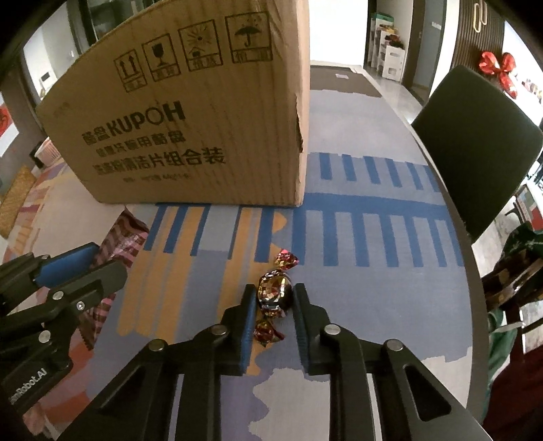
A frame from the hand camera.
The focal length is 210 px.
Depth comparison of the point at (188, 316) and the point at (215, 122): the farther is the point at (188, 316).
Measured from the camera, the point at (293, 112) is 8.6 cm away.
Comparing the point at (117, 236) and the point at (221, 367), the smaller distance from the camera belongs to the point at (221, 367).
